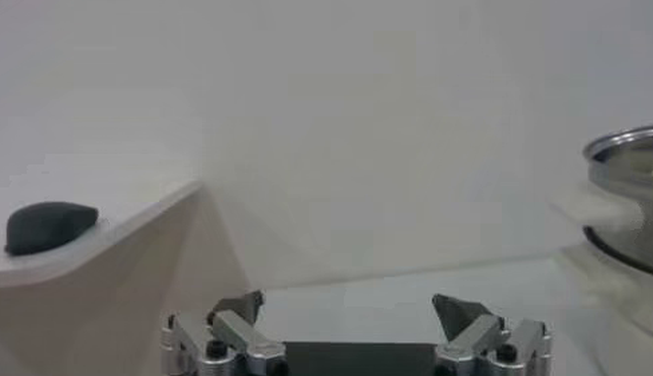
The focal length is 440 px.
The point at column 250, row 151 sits 688 millimeters from the camera.
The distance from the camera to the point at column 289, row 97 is 659 millimeters.
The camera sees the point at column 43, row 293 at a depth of 803 millimeters.
